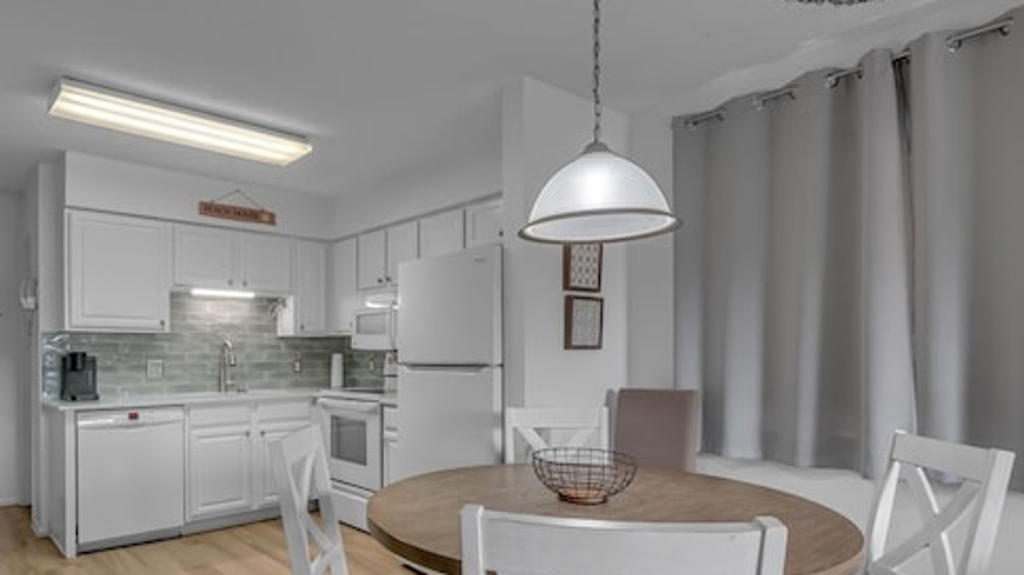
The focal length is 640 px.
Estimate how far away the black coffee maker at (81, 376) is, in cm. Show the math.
Edges: (79, 351), (79, 401)
Physical size: about 31.2 cm
Apparent size = 401 - 351 = 50 px
Depth = focal length * physical size / apparent size = 640 * 31.2 / 50 = 399.4 cm
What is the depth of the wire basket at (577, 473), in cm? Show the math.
Edges: (530, 464), (636, 470)
Physical size: about 30.7 cm
Apparent size = sqrt((636 - 530)^2 + (470 - 464)^2) = 106 px
Depth = focal length * physical size / apparent size = 640 * 30.7 / 106 = 185.4 cm
